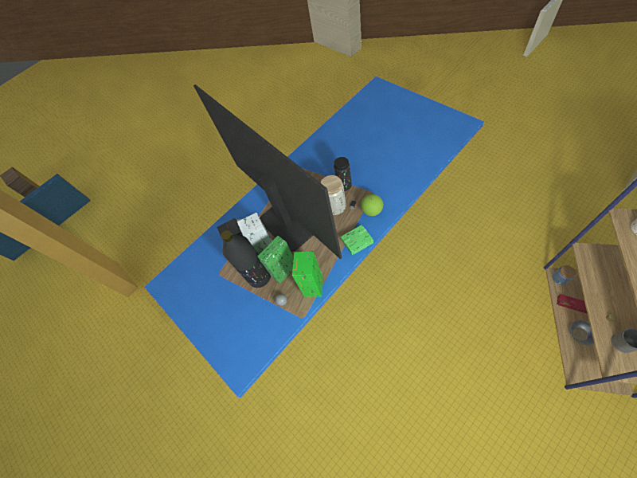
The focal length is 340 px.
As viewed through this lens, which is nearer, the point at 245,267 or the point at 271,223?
the point at 245,267

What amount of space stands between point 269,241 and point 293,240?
0.121 m

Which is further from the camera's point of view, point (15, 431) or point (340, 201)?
point (15, 431)

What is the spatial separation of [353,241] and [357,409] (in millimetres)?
974

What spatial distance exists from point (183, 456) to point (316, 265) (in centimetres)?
137.9

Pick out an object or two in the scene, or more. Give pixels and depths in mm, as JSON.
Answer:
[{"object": "box", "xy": [277, 259], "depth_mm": 1093}, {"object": "jar", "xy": [343, 171], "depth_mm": 1246}]

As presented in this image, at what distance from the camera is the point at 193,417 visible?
5.879 feet

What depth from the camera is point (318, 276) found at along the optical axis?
1.108 meters

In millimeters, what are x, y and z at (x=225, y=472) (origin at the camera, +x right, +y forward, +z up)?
(-453, 1648, -1137)

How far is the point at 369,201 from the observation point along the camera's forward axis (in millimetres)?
1225

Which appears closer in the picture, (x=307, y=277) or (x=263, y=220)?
(x=307, y=277)

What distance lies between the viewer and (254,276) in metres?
1.124

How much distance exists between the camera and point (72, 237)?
6.383 feet

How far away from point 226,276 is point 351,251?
47.1 centimetres

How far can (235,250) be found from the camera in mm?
991

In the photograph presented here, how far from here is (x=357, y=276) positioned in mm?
2031

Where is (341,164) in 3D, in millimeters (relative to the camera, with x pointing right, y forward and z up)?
(86, 1238, 273)

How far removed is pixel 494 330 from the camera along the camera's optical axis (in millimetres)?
1769
